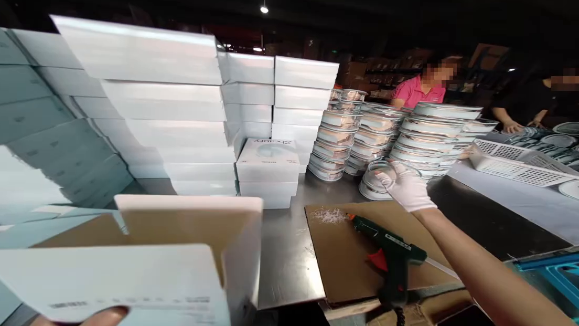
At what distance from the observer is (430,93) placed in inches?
42.13

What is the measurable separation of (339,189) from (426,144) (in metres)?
0.36

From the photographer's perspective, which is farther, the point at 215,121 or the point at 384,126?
the point at 384,126

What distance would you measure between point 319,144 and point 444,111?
36.9cm

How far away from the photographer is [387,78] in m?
4.52

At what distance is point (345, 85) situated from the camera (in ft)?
16.49

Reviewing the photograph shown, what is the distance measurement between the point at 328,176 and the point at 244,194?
318 millimetres

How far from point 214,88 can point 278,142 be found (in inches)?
10.65

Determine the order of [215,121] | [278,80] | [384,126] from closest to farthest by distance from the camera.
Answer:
1. [215,121]
2. [278,80]
3. [384,126]

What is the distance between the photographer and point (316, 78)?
35.7 centimetres

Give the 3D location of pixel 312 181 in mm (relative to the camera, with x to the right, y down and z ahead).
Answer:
(96, 101, 681)

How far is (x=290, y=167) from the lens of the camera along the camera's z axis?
38.2cm

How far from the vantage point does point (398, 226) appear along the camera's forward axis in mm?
412

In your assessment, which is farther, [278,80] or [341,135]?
[341,135]

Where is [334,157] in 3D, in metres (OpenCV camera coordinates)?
(0.151, -0.025, 0.543)

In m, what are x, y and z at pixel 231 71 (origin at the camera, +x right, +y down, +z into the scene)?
(-0.122, -0.256, 0.349)

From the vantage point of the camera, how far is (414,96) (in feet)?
3.48

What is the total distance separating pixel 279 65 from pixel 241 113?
0.580ft

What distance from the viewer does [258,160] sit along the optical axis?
15.07 inches

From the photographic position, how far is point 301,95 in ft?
1.29

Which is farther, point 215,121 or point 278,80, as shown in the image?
point 278,80

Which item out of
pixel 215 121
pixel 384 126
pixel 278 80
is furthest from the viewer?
pixel 384 126

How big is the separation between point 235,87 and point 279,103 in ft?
0.36
